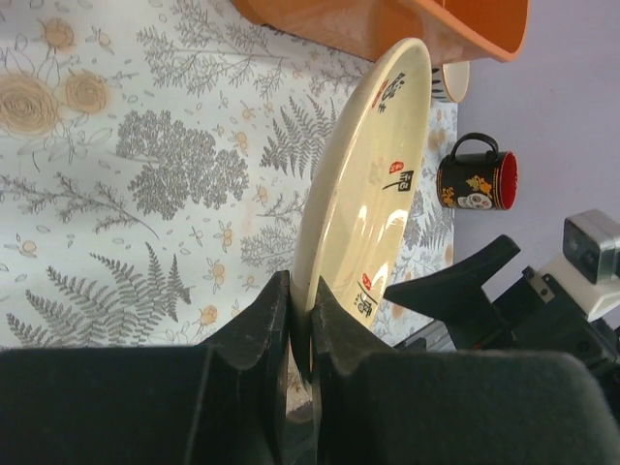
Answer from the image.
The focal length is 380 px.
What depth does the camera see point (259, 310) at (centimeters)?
It's 10.4 cm away.
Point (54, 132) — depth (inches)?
Roughly 10.2 in from the viewpoint.
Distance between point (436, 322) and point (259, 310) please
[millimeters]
Around 729 mm.
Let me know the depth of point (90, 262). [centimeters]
Roughly 28.3 cm.
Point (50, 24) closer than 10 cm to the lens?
no
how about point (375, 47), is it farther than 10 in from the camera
yes
